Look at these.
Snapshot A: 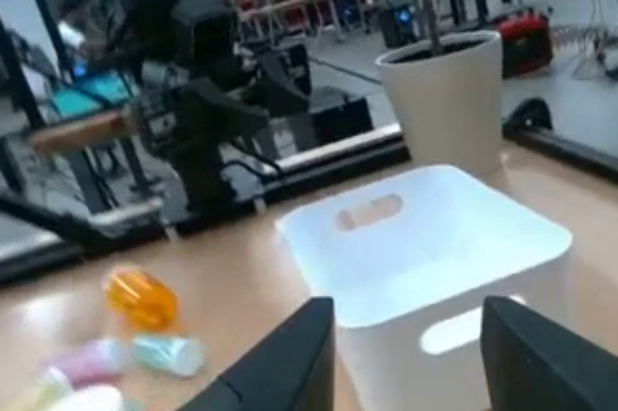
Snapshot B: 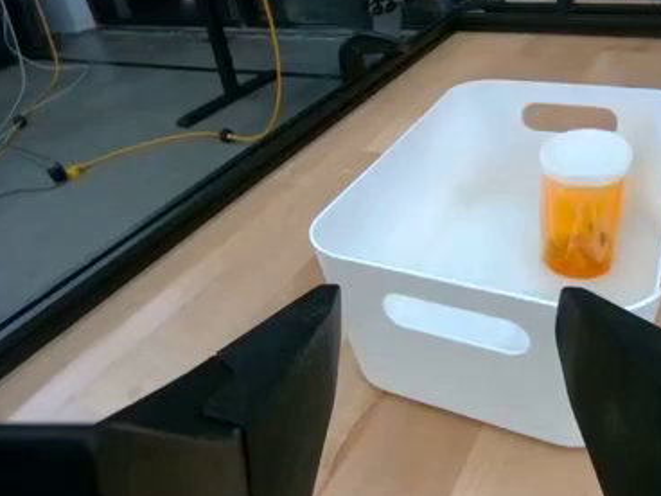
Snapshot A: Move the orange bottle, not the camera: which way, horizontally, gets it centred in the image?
Right.
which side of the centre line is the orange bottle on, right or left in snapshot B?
Right.
